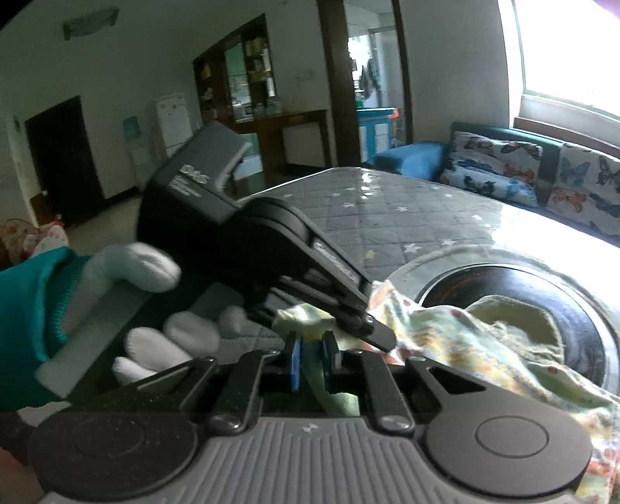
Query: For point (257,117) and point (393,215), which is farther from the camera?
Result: point (257,117)
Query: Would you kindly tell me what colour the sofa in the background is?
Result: The sofa is blue.
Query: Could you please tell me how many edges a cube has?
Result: Twelve edges
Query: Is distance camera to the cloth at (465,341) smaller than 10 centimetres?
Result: No.
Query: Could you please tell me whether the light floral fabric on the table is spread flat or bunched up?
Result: Bunched up
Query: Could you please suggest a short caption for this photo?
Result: Gripper handling floral fabric in a living room
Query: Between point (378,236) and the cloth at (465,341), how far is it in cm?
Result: 23.2
